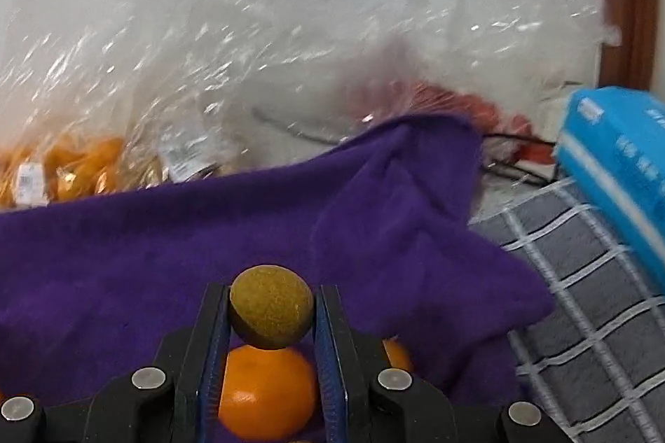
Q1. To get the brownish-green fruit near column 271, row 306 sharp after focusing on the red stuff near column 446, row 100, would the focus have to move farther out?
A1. no

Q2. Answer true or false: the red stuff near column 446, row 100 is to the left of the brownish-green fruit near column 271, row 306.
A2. false

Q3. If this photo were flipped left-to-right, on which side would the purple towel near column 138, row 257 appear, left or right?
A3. right

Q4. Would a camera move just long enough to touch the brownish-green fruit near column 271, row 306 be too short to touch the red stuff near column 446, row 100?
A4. yes

